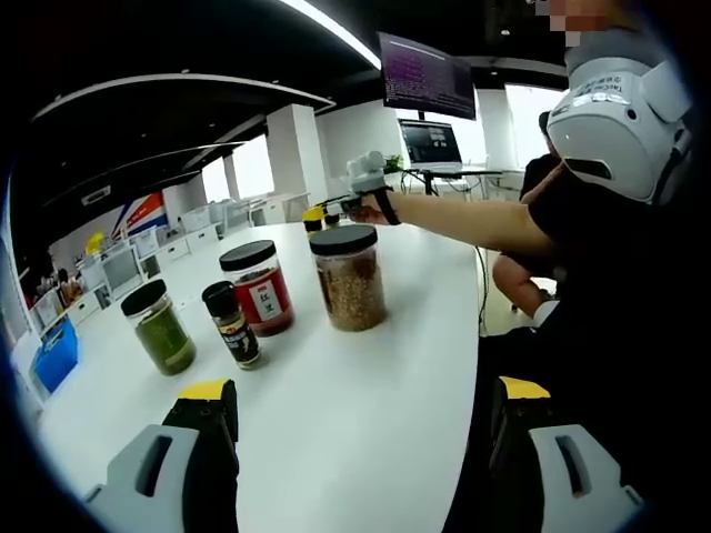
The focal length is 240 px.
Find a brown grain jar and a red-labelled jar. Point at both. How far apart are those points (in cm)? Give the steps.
Brown grain jar: at (350, 279), depth ≈ 27.4 cm
Red-labelled jar: at (258, 289), depth ≈ 28.3 cm
Difference across the image ≈ 12.2 cm
Depth difference = 28.3 - 27.4 = 0.9 cm
Total distance = sqrt(difference across the image^2 + depth difference^2) = sqrt(12.2^2 + 0.9^2) = 12.2 cm
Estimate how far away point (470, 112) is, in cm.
92.2
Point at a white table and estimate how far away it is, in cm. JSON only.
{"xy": [367, 421], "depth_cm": 17.9}
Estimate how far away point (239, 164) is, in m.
4.88
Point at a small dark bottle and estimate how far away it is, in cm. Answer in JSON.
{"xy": [231, 325], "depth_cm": 22.4}
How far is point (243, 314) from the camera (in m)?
0.24
